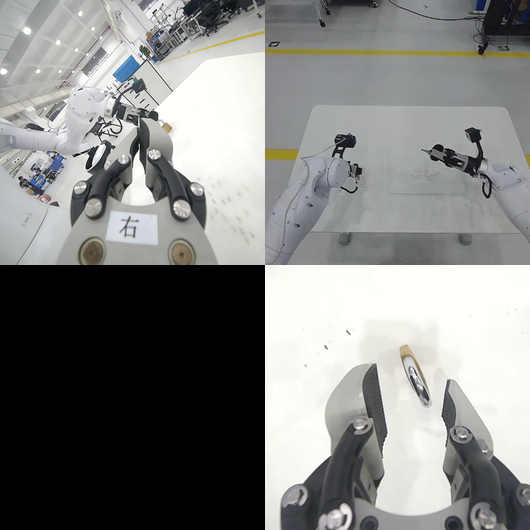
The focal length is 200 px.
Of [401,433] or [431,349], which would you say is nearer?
[431,349]

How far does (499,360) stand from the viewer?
175mm

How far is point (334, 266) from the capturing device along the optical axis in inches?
6.05

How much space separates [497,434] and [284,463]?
0.738 feet

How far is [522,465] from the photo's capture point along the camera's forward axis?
21.7cm

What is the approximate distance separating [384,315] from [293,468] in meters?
0.183

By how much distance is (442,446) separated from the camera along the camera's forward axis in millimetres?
210

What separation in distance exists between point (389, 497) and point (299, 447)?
11.1cm

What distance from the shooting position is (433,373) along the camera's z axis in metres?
0.182

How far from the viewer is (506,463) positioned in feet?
0.711

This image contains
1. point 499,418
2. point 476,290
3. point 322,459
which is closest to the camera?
point 476,290

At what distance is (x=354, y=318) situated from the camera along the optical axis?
0.549ft

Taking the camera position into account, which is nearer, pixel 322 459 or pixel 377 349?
pixel 377 349

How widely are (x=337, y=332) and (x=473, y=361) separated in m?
0.121

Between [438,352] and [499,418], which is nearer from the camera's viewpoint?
[438,352]

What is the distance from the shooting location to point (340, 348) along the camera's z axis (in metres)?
0.177

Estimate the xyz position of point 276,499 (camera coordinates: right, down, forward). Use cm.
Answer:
(-13.8, 11.5, 24.2)

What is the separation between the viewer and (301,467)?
224 millimetres

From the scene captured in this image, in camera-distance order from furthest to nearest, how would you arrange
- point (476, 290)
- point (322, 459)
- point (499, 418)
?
point (322, 459) > point (499, 418) > point (476, 290)

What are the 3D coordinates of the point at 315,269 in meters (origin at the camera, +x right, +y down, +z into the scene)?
(-0.064, -0.100, 0.155)

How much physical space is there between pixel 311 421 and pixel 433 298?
16.0 cm

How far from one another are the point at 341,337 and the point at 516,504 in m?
0.164

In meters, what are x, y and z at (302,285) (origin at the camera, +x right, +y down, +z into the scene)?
(-0.076, -0.089, 0.160)
